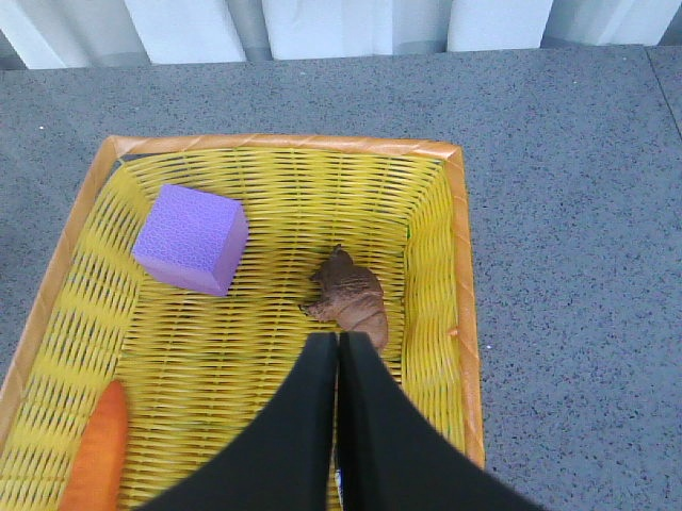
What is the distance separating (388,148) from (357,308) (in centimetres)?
12.9

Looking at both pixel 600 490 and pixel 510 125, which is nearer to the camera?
pixel 600 490

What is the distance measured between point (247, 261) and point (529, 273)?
0.751ft

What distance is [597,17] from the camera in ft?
1.70

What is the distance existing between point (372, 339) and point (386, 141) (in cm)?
15.6

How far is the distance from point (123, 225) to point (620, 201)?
413 mm

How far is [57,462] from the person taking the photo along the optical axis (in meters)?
0.34

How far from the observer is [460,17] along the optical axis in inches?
20.01

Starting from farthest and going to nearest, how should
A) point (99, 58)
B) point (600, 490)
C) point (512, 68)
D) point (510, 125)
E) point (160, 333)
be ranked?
1. point (99, 58)
2. point (512, 68)
3. point (510, 125)
4. point (160, 333)
5. point (600, 490)

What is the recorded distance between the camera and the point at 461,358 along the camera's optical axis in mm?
334

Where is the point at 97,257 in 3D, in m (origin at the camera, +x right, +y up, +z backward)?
(-0.178, -0.010, -0.393)

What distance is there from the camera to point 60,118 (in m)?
0.52

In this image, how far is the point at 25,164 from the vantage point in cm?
49.2

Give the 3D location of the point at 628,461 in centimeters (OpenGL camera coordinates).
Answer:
(19.7, -14.8, -35.9)

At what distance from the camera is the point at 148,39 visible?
1.749ft

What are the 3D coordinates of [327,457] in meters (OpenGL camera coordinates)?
(-0.002, -0.033, -0.081)

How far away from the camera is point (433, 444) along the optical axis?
69mm

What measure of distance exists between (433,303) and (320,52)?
30.5 cm

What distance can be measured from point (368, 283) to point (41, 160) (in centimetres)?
33.4

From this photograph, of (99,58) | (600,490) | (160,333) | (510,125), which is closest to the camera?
(600,490)

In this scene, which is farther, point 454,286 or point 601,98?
point 601,98

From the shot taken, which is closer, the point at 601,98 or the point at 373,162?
the point at 373,162

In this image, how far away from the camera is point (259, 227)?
1.453ft
